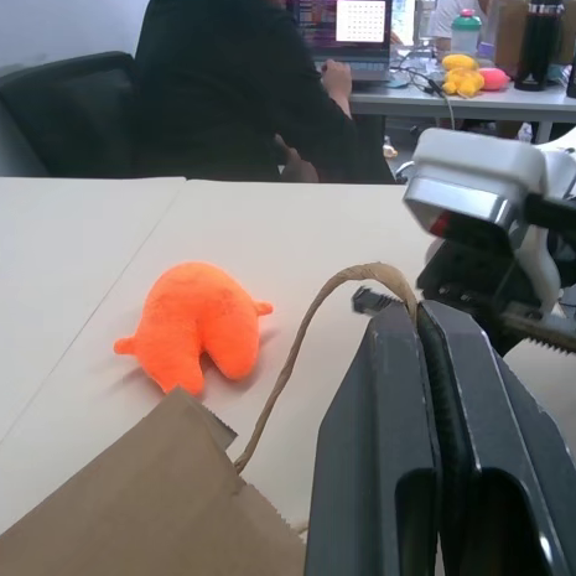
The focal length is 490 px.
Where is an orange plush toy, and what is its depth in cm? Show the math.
Pixel: (200, 310)
Edge pixels: (161, 386), (235, 282)
Size in pixels = √((235 − 161)² + (386 − 282)²) = 128 px
Real size ≈ 9.4 cm
Depth = focal length × real size / size in pixels = 490 × 9.4 / 128 = 36.0 cm
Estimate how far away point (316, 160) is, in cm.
98.6
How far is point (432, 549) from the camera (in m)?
0.060
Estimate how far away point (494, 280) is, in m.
0.228
